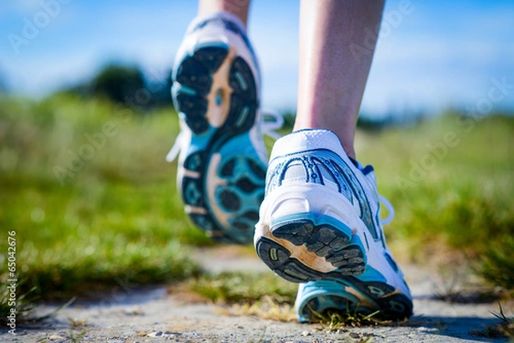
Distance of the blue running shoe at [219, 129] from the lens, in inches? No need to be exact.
The blue running shoe at [219, 129] sits about 34 inches away.

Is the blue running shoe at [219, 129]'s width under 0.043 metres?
No.

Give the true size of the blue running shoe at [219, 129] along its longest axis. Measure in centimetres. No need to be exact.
I'd put the blue running shoe at [219, 129] at 25 centimetres.

